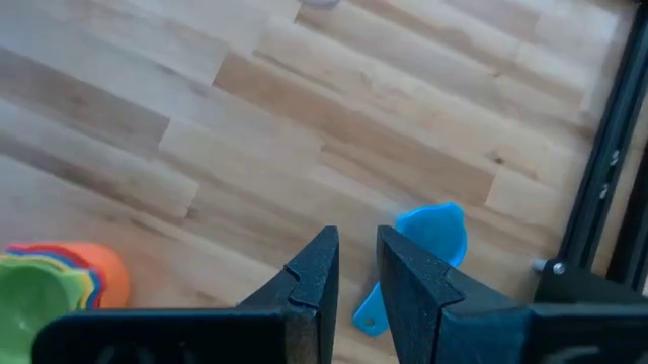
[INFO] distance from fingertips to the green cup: 0.25 meters
